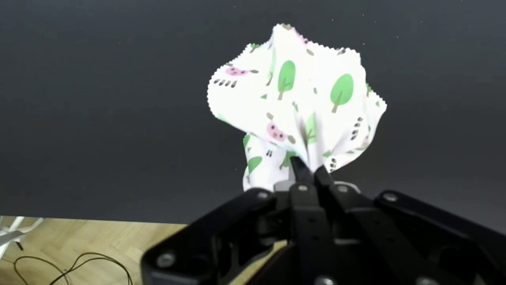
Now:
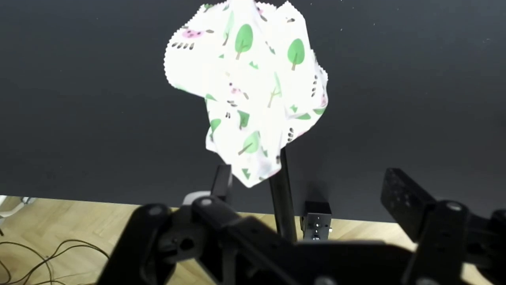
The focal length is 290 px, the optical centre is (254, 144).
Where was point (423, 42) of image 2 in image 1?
[448, 53]
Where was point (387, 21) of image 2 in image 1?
[410, 34]
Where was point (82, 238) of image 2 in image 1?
[99, 251]
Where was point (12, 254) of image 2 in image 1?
[31, 268]
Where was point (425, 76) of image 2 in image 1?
[450, 88]
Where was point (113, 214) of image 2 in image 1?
[129, 227]
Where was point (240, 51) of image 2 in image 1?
[283, 90]
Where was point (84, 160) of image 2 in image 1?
[107, 180]
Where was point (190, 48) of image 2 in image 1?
[232, 86]
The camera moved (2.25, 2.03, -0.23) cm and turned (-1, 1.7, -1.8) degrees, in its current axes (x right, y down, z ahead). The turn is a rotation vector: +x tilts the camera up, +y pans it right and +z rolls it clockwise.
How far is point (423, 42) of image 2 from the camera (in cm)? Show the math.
Same point in image 1: (448, 53)
Lens distortion: small
With the camera's turn undone = (448, 53) rotated by (1, -1.7, 1.8) degrees = (440, 55)
Shift in x = 440 - 423 = 17 px
Pixels from centre = 440 - 254 = 186 px
Depth = (focal length * move right - pixels from centre * move ahead) / shift = (290 * 2.25 - 186 * (-0.23)) / 17 = (652.5 - (-42.78)) / 17 = 695.28 / 17 = 40.9 cm
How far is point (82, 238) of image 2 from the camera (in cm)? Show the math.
Same point in image 1: (99, 251)
Lens distortion: small
With the camera's turn undone = (99, 251) rotated by (1, -1.7, 1.8) degrees = (85, 242)
Shift in y = 242 - 238 = 4 px, too small to triangulate
Depth ≈ 166.2 cm
